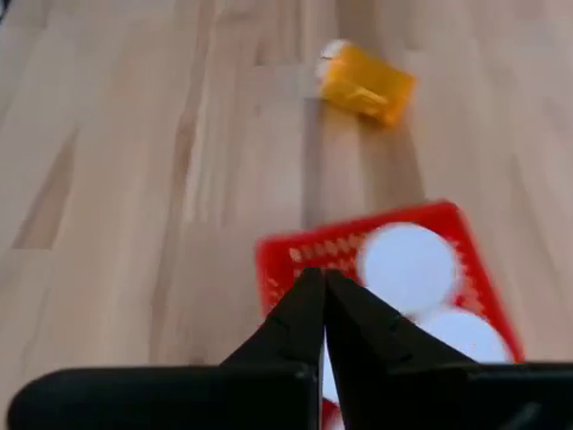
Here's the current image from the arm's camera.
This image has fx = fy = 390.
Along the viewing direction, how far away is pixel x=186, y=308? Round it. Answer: approximately 26 cm
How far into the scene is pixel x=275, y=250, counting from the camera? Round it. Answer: approximately 21 cm
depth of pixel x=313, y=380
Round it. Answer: approximately 4 cm
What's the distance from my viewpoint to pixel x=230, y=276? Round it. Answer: approximately 26 cm
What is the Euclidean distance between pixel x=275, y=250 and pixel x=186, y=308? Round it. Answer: approximately 9 cm
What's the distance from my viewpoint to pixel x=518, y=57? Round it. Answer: approximately 32 cm
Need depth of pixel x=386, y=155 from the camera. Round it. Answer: approximately 29 cm
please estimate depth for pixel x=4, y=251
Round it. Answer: approximately 29 cm
